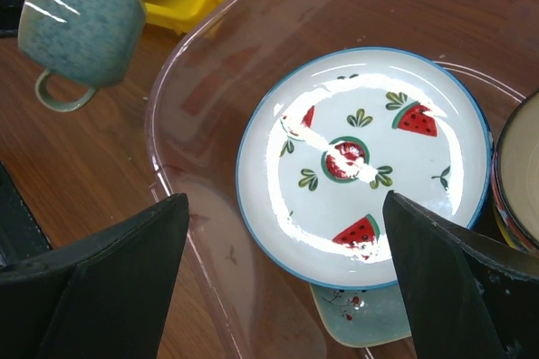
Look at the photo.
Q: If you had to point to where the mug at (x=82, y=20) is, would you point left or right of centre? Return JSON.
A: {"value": "left"}
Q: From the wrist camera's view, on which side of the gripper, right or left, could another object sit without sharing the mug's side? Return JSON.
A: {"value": "right"}
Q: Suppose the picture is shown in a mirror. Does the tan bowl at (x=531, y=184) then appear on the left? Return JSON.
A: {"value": "yes"}
